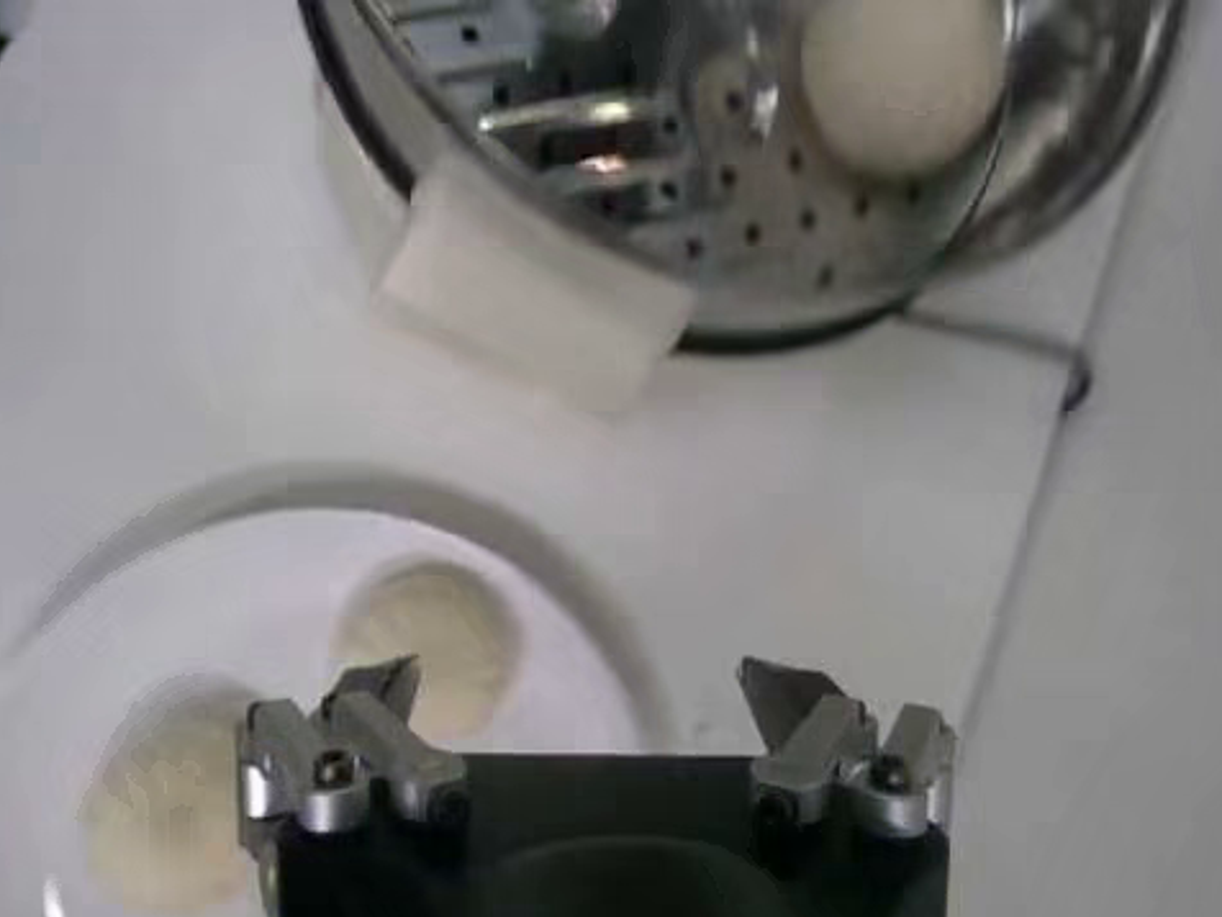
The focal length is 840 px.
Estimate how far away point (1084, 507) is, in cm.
48.4
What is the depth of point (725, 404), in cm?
45.7
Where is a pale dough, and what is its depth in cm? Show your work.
Position in the image: (902, 57)
Edge pixels: (804, 88), (1002, 88)
Size in pixels = 1002 - 804 = 198 px
Real size: about 6.7 cm
Depth = focal length * real size / size in pixels = 840 * 6.7 / 198 = 28.4 cm
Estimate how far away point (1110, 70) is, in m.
0.27
